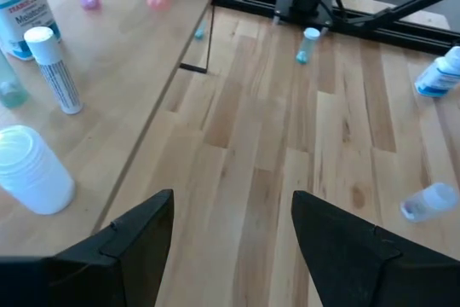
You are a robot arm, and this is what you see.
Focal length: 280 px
Q1. Is the separation between the slim white-capped bottle at pixel x=39, y=37 and the tool tip below 0.08 m?
A1. no

Q2. Is the separation between the larger bottle at pixel x=13, y=16 and the tool tip below 0.2 m?
A2. no

